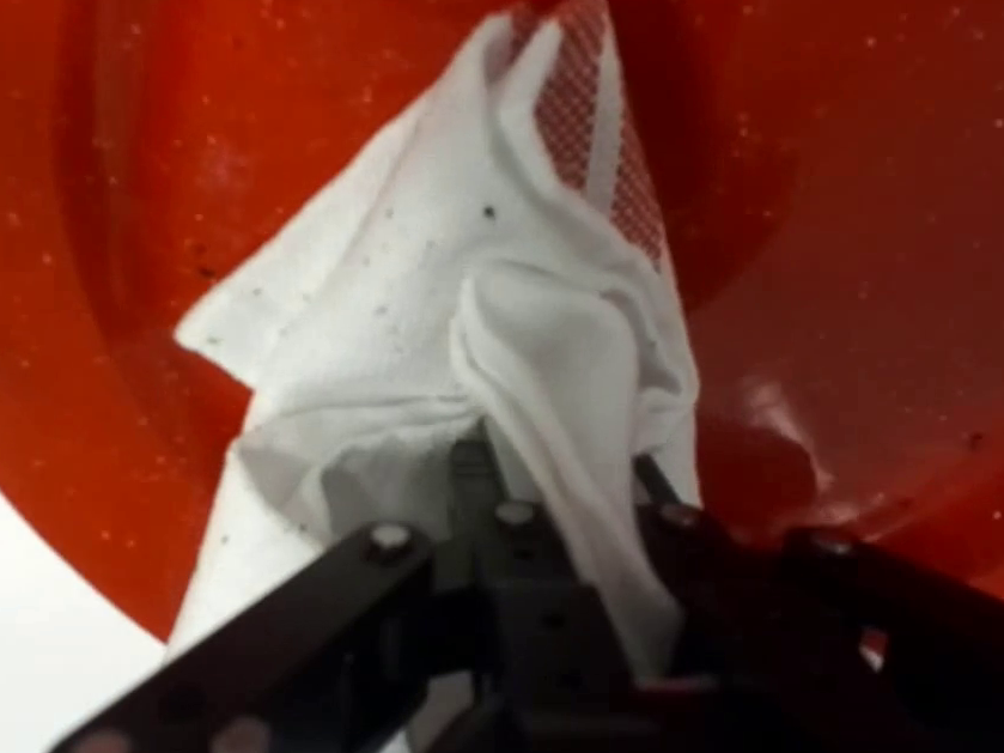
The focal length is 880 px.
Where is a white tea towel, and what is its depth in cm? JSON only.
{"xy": [456, 297], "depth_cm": 14.4}
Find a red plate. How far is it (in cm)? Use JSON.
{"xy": [105, 103], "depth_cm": 15.6}
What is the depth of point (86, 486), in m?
0.190
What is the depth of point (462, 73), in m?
0.141
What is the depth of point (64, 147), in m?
0.158
